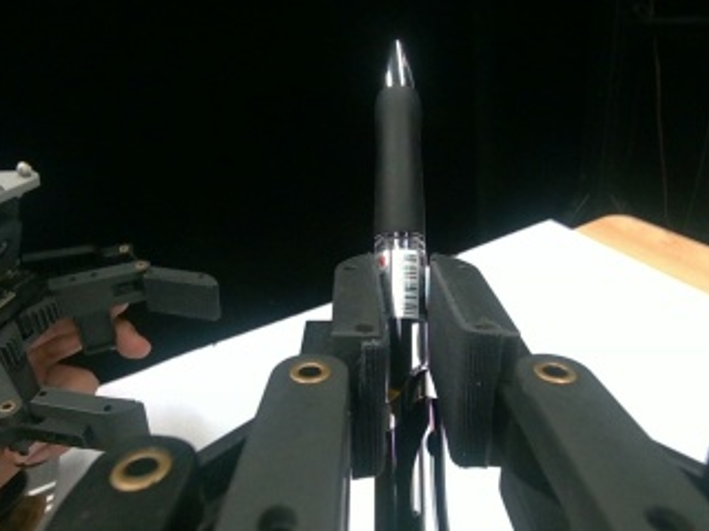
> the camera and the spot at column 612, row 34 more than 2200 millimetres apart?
no
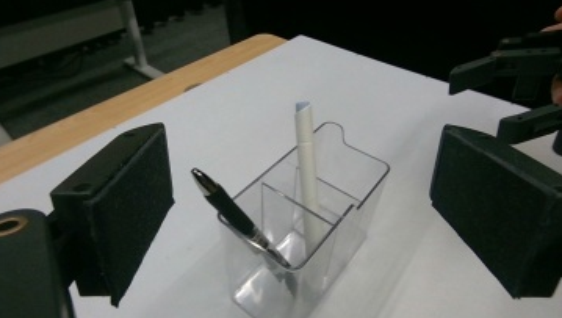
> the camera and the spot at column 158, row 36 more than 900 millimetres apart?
yes
